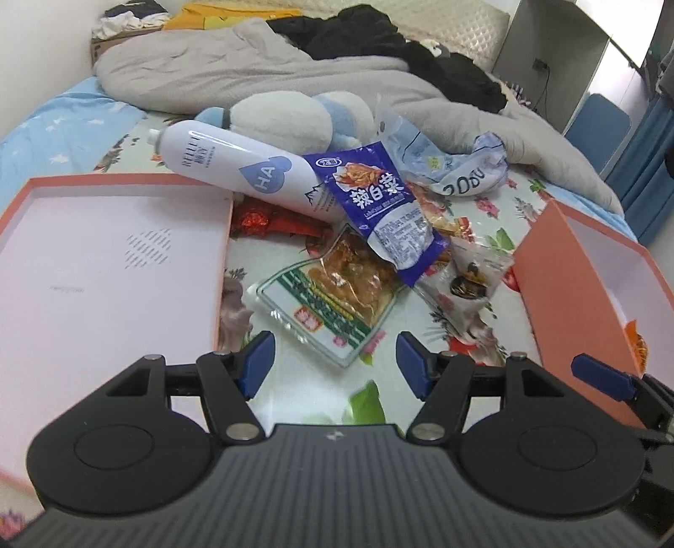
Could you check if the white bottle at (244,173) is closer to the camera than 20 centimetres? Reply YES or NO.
NO
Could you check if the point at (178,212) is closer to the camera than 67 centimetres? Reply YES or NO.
YES
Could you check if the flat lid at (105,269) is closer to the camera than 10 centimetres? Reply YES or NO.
NO
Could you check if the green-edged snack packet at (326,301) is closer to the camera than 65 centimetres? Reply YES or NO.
YES
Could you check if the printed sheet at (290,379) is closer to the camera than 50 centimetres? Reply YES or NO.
YES
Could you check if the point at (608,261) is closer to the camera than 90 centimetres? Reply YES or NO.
YES
